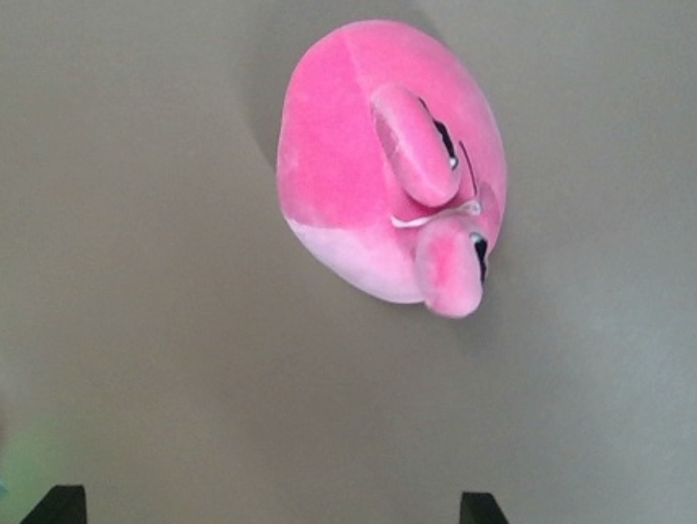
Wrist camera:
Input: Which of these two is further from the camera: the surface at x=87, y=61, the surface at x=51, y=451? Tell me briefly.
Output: The surface at x=51, y=451 is farther.
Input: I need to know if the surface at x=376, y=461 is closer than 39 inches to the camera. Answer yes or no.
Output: Yes.
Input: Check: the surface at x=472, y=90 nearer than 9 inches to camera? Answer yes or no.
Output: No.
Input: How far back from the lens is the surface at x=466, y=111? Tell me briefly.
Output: 14.6 inches or so.
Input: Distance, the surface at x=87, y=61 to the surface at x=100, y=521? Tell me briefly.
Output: ~18.0 inches
